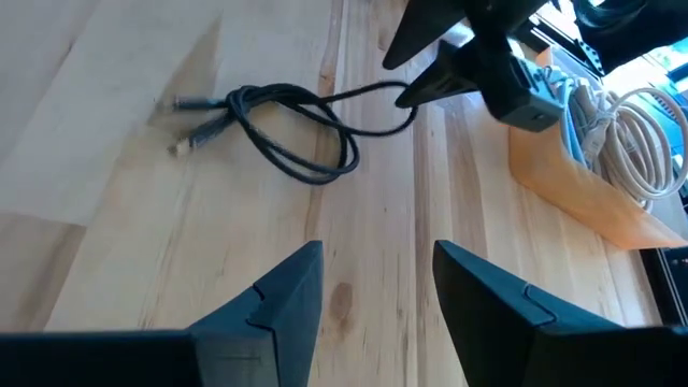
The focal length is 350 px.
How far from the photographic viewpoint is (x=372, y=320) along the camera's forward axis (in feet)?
0.808

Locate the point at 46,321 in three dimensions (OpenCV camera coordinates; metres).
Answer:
(-0.143, 0.060, 0.162)

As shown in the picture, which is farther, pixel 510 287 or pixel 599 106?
pixel 599 106

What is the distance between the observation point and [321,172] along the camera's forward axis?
26.3cm

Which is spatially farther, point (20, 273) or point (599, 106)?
point (599, 106)

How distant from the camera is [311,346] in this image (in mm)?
88

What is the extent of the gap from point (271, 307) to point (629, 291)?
1.769ft

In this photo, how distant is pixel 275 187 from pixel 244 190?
0.073 ft

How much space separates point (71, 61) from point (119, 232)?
11.1 cm

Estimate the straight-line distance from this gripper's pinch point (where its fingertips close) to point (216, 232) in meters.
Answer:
0.141

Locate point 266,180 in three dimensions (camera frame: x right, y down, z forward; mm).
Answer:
(-59, -10, 244)

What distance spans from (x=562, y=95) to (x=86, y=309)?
43.7 cm

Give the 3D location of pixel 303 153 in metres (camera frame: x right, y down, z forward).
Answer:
(-0.036, -0.032, 0.268)

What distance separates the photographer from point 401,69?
369 mm

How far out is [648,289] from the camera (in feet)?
1.531

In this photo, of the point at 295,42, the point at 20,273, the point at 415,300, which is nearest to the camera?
the point at 20,273

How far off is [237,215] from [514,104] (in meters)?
0.177

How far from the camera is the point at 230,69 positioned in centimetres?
26.2

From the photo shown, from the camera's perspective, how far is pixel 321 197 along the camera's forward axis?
0.262 meters

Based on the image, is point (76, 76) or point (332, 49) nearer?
point (76, 76)

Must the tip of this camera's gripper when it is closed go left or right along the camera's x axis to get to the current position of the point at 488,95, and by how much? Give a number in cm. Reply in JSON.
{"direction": "right", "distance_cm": 6.6}

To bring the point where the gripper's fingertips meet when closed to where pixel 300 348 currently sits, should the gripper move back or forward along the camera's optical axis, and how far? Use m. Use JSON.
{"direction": "back", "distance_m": 0.032}

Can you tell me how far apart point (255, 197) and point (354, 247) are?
81 millimetres

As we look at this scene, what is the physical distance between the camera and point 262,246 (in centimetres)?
22.6

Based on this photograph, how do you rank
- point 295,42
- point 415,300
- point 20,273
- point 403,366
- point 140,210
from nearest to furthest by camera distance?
point 20,273
point 140,210
point 403,366
point 415,300
point 295,42

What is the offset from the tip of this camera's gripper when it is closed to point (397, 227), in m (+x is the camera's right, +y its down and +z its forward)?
(0.028, 0.009, 0.179)

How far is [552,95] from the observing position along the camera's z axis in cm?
20.0
